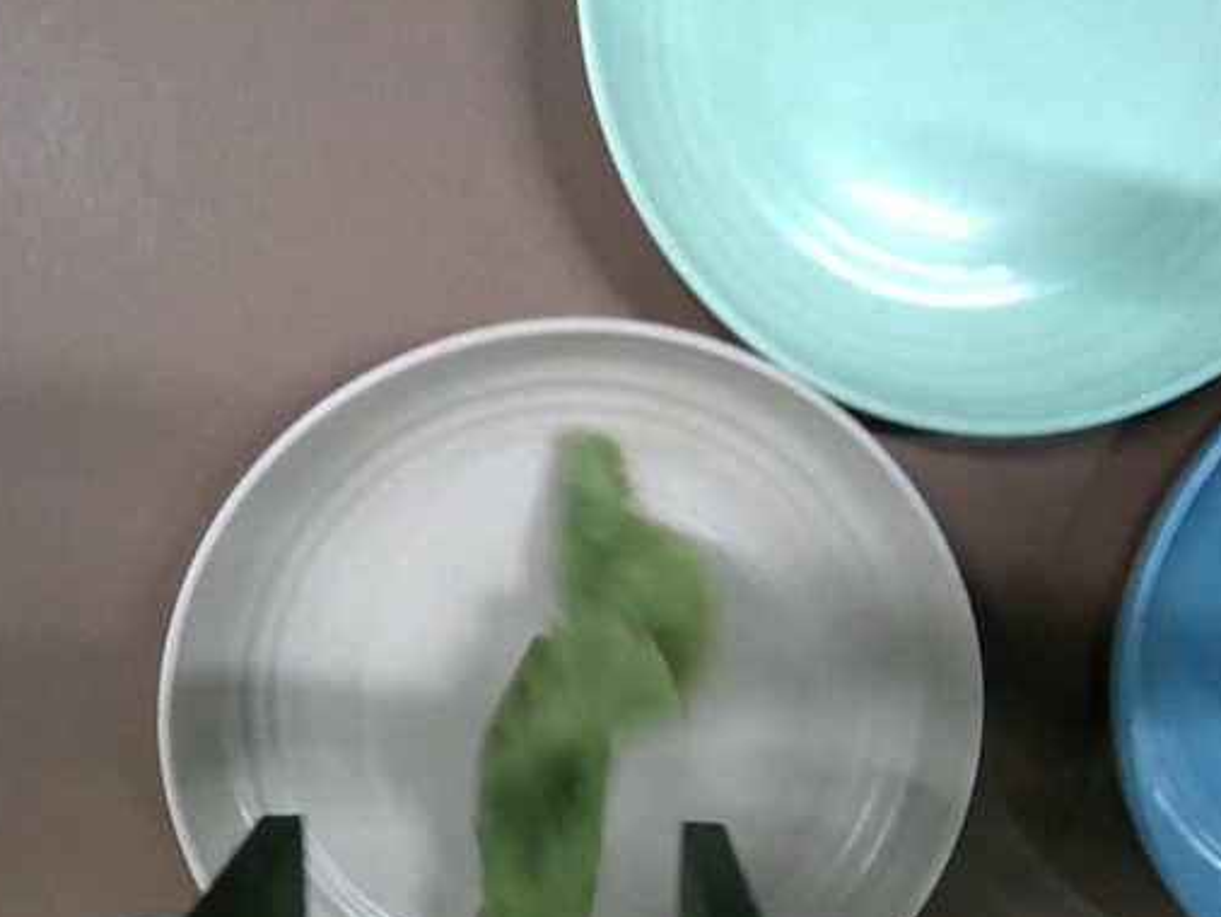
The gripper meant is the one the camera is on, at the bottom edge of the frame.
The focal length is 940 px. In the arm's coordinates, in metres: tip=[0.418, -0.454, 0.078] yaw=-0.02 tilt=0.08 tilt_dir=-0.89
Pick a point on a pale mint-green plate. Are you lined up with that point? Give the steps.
Pale mint-green plate: pixel (995, 189)
Where the gripper would land: (494, 744)
Offset right in the picture ≈ 0.122 m
Offset up in the picture ≈ 0.132 m
Picture right, in the arm's axes = (cos(yaw), sin(yaw)) = (cos(-0.02), sin(-0.02)) = (1.000, -0.020)
Picture up, in the arm's axes = (-sin(yaw), cos(yaw)) = (0.020, 1.000)
Move = offset right × picture right + offset up × picture up = 0.122 × (1.000, -0.020) + 0.132 × (0.020, 1.000) = (0.125, 0.130) m
New position = tip + move = (0.418, -0.454) + (0.125, 0.130) = (0.543, -0.324) m
Distance to move = √(0.125² + 0.130²) = 0.180 m
Lined up (within 0.02 m)? 0.180 ≥ 0.02, so no
